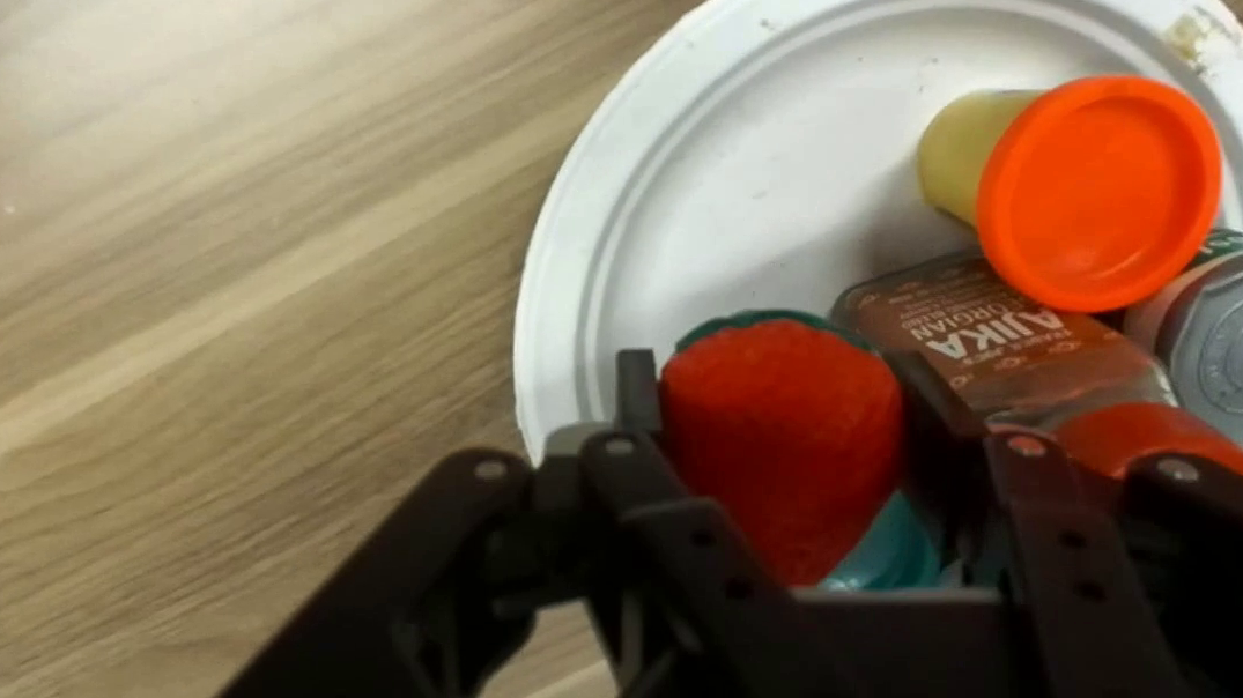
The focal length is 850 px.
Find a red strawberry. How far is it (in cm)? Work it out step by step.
Location: (782, 433)
Endpoints: (701, 337), (875, 516)
Size in pixels = √((875 - 701)² + (516 - 337)²) = 250 px
True size ≈ 4.4 cm
Depth = focal length · true size / size in pixels = 850 · 4.4 / 250 = 15.0 cm
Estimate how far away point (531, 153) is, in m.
0.226
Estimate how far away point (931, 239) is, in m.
0.238
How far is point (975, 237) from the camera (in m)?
0.239
